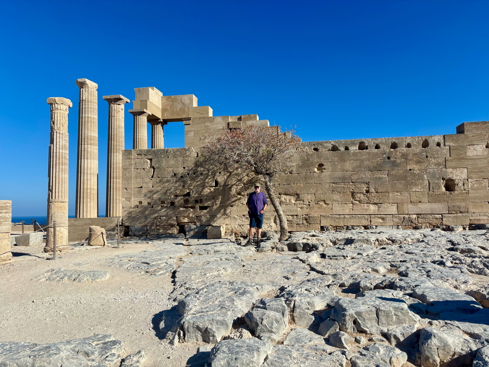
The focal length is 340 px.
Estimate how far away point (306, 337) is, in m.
3.273
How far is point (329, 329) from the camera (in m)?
3.367
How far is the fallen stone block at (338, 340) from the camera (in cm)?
310.7
